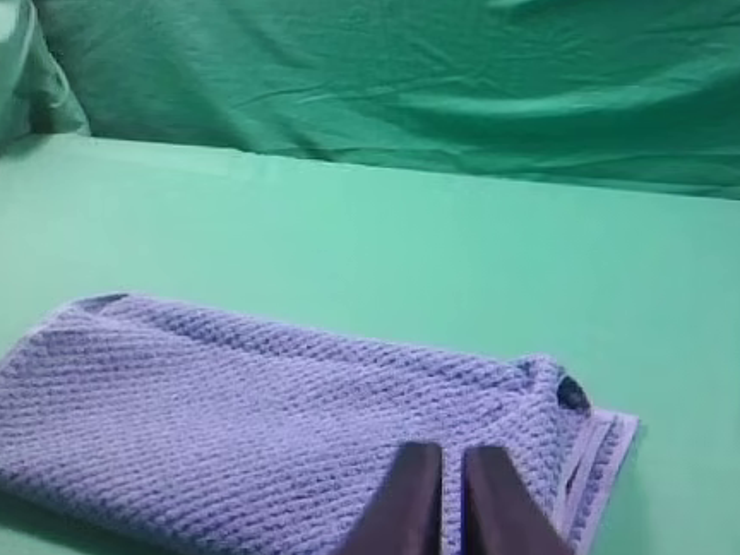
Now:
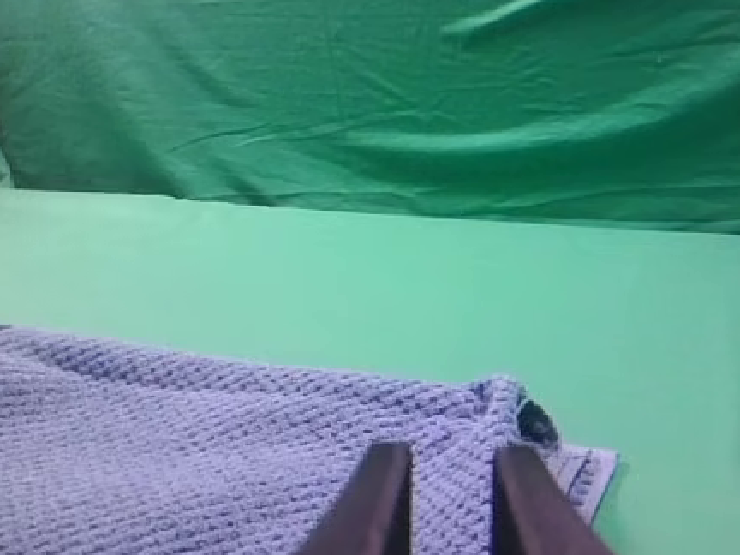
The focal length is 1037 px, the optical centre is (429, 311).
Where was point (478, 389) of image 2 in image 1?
[525, 367]
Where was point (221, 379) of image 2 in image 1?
[310, 348]
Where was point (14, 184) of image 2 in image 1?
[91, 132]
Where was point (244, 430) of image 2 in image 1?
[334, 395]
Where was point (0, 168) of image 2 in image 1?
[78, 117]
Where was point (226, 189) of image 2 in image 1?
[287, 142]
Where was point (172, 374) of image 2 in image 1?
[269, 342]
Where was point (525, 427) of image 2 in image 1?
[562, 398]
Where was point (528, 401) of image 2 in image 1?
[565, 376]
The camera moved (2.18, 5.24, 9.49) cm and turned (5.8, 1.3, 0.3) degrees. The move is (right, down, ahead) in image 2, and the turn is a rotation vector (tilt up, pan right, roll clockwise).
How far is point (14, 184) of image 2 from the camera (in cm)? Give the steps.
In image 1: (91, 132)
Lens distortion: small
Corrected for the turn = (91, 132) rotated by (-5.8, -1.3, -0.3) degrees = (68, 239)
Parallax in y = 239 − 184 = 55 px
Pixels from centre = 239 − 311 = -72 px
Depth = (focal length × move down − pixels from centre × move ahead) / parallax = (1037 × 5.24 − (-72) × 9.49) / 55 = (5433.88 − (-683.28)) / 55 = 6117.16 / 55 = 111.2 cm
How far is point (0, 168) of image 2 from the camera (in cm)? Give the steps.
In image 1: (78, 117)
Lens distortion: small
Corrected for the turn = (78, 117) rotated by (-5.8, -1.3, -0.3) degrees = (56, 225)
Parallax in y = 225 − 168 = 57 px
Pixels from centre = 225 − 311 = -86 px
Depth = (focal length × move down − pixels from centre × move ahead) / parallax = (1037 × 5.24 − (-86) × 9.49) / 57 = (5433.88 − (-816.14)) / 57 = 6250.02 / 57 = 109.6 cm
